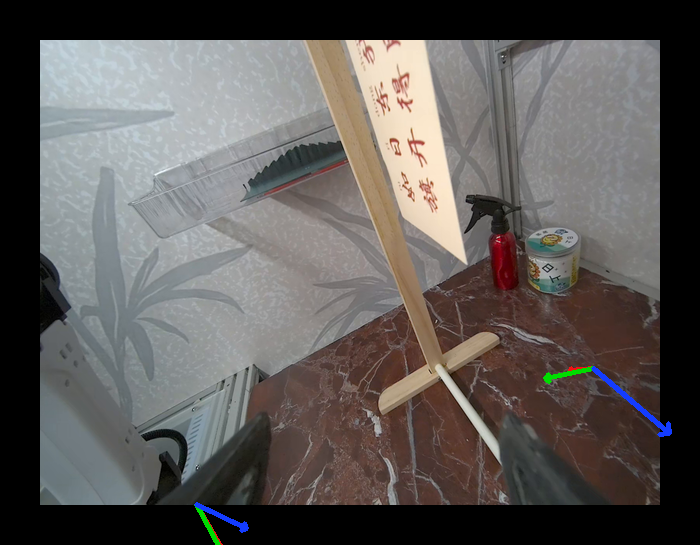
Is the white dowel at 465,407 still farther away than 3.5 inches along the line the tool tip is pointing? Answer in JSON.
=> {"value": true}
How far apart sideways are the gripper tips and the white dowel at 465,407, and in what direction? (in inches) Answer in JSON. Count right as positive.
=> {"right_in": 4.4}
